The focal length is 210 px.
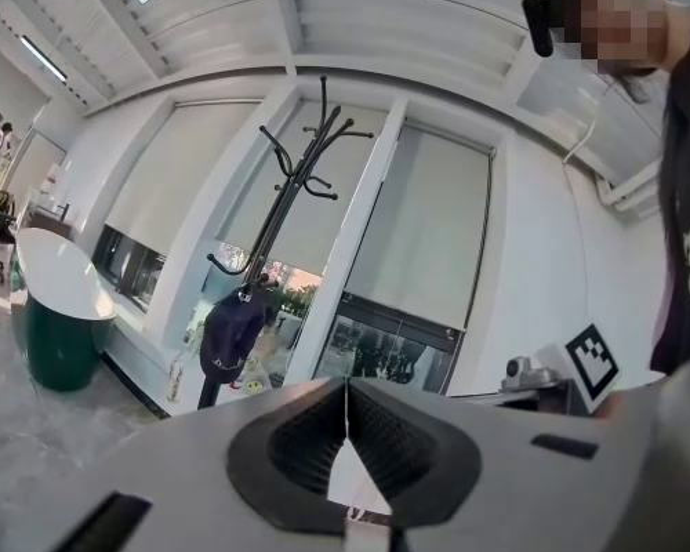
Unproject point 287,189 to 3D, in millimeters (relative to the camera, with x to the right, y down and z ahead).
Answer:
(-175, -264, 597)

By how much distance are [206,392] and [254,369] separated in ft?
2.33

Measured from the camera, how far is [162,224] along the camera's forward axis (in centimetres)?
136.2

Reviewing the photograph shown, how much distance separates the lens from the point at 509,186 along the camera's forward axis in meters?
1.05

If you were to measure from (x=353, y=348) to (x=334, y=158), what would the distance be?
1249mm

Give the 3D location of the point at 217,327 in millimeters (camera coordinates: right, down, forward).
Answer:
(-285, 117, 418)

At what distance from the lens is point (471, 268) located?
3.847 feet

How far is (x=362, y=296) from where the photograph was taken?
1.18 m

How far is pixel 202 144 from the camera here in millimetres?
1481

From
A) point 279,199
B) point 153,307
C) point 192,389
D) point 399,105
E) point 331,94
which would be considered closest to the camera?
point 279,199

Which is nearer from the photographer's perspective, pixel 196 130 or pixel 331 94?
pixel 331 94

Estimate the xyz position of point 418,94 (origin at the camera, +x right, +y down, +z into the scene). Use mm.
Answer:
(565, -1383, 1235)

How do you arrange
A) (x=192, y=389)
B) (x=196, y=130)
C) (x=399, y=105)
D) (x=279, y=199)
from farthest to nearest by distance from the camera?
(x=196, y=130) > (x=399, y=105) > (x=192, y=389) > (x=279, y=199)

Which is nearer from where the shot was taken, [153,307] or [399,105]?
[153,307]

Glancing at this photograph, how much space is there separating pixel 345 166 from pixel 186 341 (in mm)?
1614

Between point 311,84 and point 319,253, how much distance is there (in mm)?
1437

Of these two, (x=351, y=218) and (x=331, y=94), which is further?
(x=331, y=94)

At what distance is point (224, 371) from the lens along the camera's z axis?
43.7 cm

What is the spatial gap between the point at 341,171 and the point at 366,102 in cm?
72.0

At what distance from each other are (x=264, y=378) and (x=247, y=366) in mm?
123

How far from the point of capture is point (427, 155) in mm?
1343

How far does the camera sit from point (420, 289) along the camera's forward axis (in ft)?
3.83

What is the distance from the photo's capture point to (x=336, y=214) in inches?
47.94
